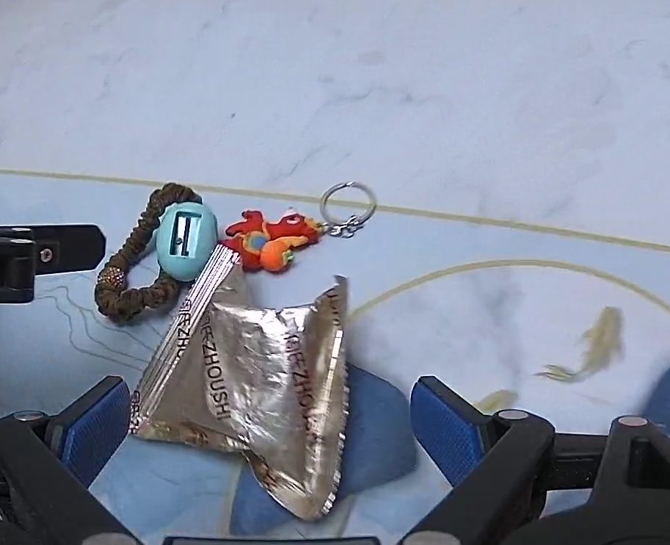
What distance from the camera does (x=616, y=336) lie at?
233mm

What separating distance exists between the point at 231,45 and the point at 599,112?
0.893ft

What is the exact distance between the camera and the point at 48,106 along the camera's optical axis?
39.7cm

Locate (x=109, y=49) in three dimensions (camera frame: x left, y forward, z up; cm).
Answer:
(19.5, 42.6, 19.7)

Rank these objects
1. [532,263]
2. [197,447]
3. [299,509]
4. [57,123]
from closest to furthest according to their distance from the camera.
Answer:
1. [299,509]
2. [197,447]
3. [532,263]
4. [57,123]

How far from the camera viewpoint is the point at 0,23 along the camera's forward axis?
0.523 meters

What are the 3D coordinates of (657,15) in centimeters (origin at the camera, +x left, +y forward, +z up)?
(-27.1, 35.8, 20.4)

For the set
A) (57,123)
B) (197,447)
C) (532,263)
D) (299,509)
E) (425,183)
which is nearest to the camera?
(299,509)

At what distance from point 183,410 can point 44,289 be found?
134 mm

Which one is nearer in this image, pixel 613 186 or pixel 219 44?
pixel 613 186

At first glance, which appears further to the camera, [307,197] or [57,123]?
[57,123]

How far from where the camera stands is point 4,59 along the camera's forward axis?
0.465 metres

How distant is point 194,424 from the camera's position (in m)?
0.222

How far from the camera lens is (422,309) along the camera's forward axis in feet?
0.838

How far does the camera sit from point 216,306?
0.220 m

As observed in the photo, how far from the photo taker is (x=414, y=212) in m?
0.286

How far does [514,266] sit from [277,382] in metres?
0.130

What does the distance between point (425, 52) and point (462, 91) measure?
49 millimetres

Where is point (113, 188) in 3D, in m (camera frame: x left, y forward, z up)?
(0.141, 0.329, 0.054)

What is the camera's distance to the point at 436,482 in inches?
8.36

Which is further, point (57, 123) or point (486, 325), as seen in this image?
point (57, 123)

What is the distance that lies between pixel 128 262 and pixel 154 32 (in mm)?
252

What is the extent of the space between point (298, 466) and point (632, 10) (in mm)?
416
